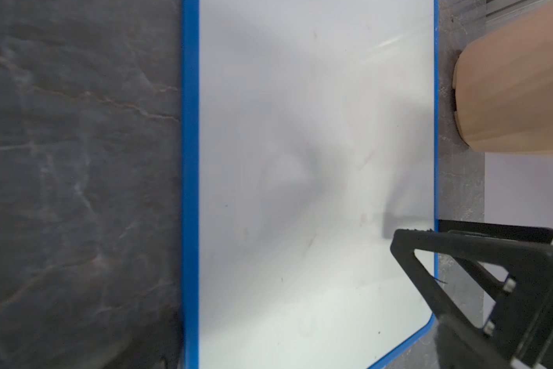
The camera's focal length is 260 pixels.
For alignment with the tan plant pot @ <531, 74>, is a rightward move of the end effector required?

yes

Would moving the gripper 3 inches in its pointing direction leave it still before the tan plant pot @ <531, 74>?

yes

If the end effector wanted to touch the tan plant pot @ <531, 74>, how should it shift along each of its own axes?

7.0 inches to the right, then 2.6 inches up, then 6.0 inches forward

